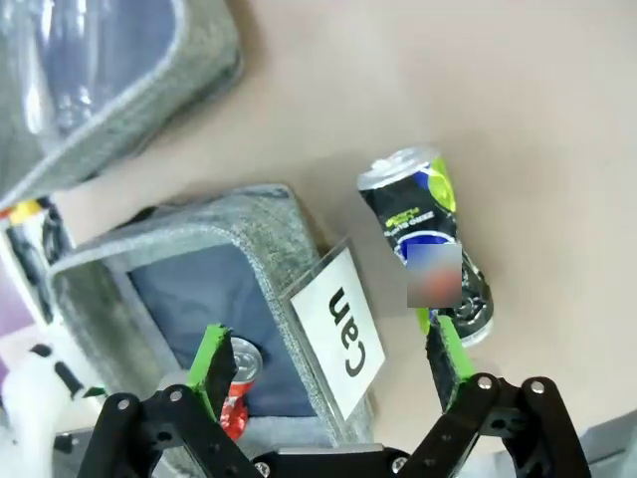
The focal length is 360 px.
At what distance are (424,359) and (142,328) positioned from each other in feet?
0.938

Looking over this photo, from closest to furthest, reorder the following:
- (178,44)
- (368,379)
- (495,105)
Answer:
(178,44) < (495,105) < (368,379)

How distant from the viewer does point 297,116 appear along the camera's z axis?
0.804 ft

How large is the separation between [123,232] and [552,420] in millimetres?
267

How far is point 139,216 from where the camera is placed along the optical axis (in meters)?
0.266

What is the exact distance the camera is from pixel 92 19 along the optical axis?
23.3 centimetres

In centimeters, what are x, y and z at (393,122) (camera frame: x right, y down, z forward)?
(5.1, -8.3, 23.4)

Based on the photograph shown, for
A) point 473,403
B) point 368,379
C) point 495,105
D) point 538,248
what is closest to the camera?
point 473,403

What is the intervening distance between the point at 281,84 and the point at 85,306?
260 mm

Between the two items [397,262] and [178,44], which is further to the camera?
[397,262]

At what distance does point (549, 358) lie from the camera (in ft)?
0.912

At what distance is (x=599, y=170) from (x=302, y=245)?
22.8cm

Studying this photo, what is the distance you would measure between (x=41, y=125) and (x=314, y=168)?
0.868 ft

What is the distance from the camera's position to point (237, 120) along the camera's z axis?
0.255 metres

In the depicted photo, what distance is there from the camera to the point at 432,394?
1.052 feet

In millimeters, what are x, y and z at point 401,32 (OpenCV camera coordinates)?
(55, -141, 207)

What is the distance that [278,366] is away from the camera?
13.14 inches

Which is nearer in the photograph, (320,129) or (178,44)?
(178,44)

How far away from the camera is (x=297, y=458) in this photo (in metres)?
0.084

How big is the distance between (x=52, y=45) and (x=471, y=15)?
0.363m

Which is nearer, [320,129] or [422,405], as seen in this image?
[320,129]

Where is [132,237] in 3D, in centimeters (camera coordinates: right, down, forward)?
(-12.1, -0.6, 21.6)

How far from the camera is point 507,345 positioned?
0.282m
